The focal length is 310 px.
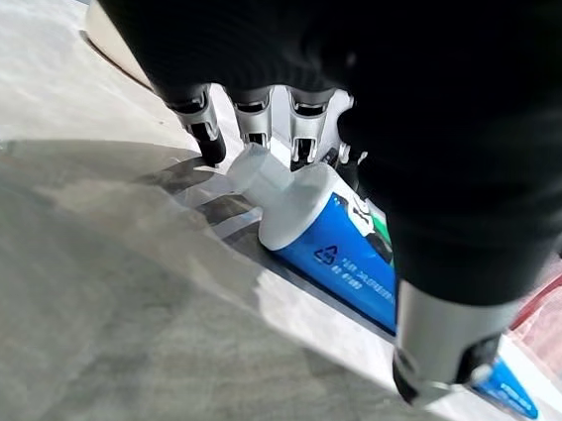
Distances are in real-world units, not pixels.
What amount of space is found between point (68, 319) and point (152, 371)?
0.082 ft

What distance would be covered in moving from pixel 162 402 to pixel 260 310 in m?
0.046

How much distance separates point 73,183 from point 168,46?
0.060 metres

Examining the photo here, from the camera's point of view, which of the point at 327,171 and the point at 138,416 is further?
the point at 327,171

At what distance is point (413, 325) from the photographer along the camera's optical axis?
0.085 metres

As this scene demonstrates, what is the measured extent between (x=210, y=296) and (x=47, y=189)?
5.9 cm

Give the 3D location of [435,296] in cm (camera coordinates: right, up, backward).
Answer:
(3.5, -2.0, -7.0)

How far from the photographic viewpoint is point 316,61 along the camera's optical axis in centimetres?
6.2

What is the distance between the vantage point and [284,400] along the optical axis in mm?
103

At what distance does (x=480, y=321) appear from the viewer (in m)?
0.074

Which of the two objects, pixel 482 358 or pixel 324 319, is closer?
pixel 482 358

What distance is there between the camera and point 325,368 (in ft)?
0.389

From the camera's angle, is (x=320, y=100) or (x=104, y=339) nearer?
(x=104, y=339)

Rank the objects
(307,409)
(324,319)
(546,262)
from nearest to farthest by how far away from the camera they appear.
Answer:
(546,262), (307,409), (324,319)

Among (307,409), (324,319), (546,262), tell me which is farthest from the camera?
(324,319)

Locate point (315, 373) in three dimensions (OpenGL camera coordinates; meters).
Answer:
(0.013, -0.061, -0.115)

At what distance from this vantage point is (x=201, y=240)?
134mm

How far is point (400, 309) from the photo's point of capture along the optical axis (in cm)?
8.9

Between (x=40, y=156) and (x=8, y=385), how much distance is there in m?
0.069

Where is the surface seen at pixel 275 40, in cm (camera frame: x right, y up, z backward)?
(-0.1, 3.4, -6.4)

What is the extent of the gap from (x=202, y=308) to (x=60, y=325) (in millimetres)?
34

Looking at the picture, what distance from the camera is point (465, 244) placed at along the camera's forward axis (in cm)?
5.7

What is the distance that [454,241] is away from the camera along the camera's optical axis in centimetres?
5.7
